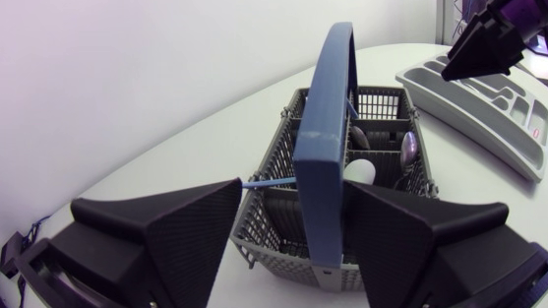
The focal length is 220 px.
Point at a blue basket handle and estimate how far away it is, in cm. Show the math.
Position in the image: (320, 151)
Endpoints: (297, 141), (344, 145)
Apparent span = √((344 - 297)² + (145 - 141)²) = 47 px
True span ≈ 1.6 cm
Depth = focal length × true span / apparent span = 220 × 1.6 / 47 = 7.5 cm
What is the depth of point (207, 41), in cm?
46.9
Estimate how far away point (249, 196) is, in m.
0.174
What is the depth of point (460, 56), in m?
0.164
